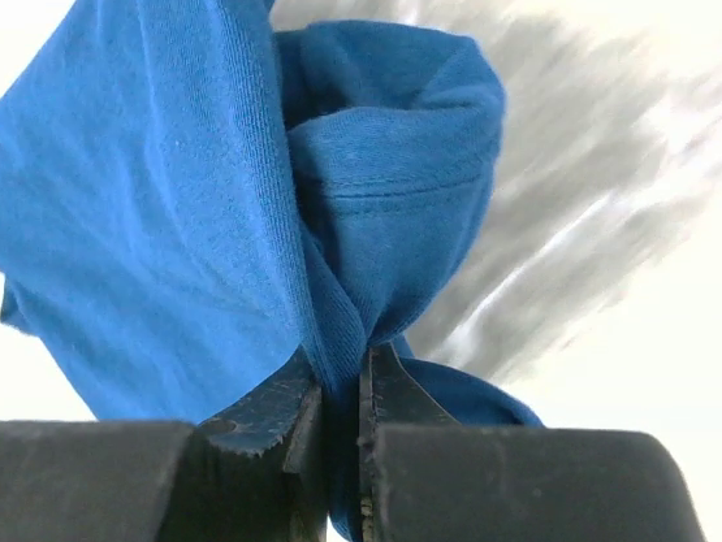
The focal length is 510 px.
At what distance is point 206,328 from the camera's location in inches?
7.73

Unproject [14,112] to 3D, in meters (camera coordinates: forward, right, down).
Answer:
(0.196, -0.133, -0.061)

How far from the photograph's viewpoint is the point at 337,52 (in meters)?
0.15

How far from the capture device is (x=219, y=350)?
0.20 m

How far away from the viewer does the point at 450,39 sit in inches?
5.83

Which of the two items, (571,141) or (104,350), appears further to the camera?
(104,350)

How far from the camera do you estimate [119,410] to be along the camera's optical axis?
241 millimetres

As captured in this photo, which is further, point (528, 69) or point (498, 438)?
point (528, 69)

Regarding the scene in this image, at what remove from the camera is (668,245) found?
18.7 centimetres

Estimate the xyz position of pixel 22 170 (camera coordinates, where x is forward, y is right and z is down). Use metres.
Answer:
(0.206, -0.136, -0.040)

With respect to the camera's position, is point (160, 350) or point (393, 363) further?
point (160, 350)

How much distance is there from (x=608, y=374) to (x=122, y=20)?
8.83 inches

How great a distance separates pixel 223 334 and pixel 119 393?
83 mm

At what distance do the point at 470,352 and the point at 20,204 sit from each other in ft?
0.66

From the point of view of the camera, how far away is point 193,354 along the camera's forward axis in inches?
8.14

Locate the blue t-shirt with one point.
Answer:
(163, 209)

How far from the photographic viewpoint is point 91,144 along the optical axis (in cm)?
19.0

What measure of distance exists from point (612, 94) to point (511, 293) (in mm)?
82
